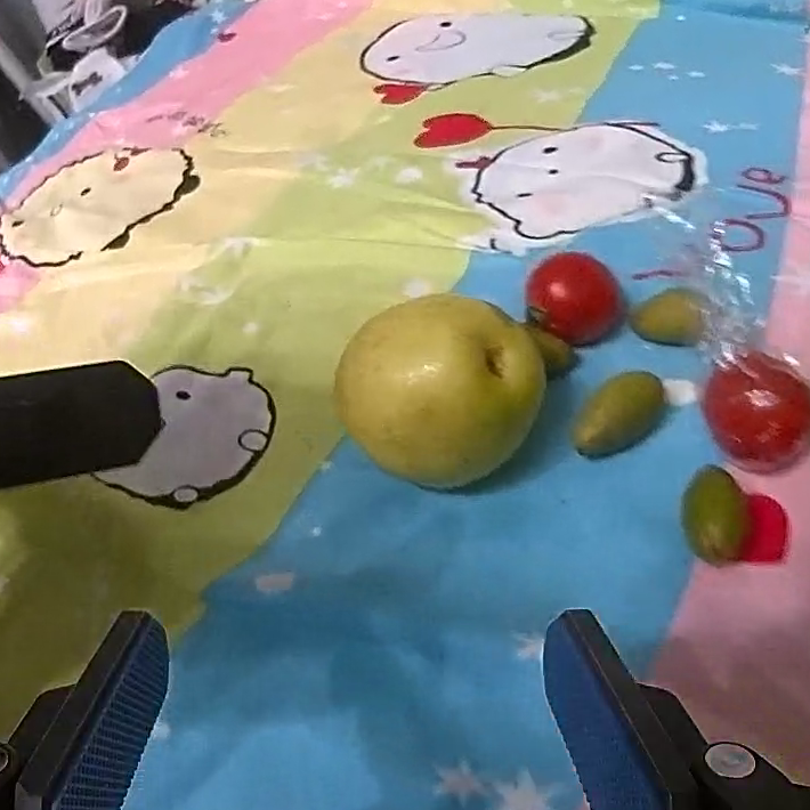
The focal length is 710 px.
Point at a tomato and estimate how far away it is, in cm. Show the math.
Position in the image: (576, 298)
Opposite edges: (530, 272), (619, 321)
Size in pixels = √((619 − 530)² + (321 − 272)²) = 102 px
Real size ≈ 3.4 cm
Distance = focal length × real size / size in pixels = 710 × 3.4 / 102 = 23.7 cm
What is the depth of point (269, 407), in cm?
25.1
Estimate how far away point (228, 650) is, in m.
0.187
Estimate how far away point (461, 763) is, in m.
0.148
